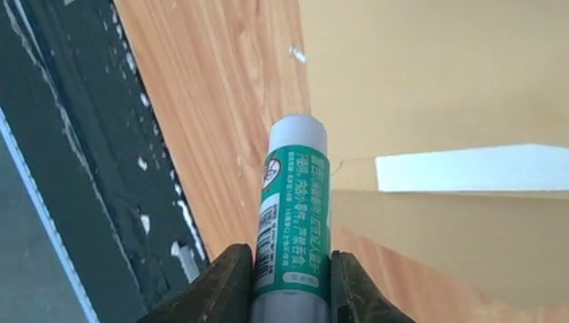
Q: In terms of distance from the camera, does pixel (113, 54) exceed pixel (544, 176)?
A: yes
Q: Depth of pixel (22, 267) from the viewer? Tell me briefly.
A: 45.9 cm, roughly.
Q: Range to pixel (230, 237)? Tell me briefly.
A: About 36.6 cm from the camera.
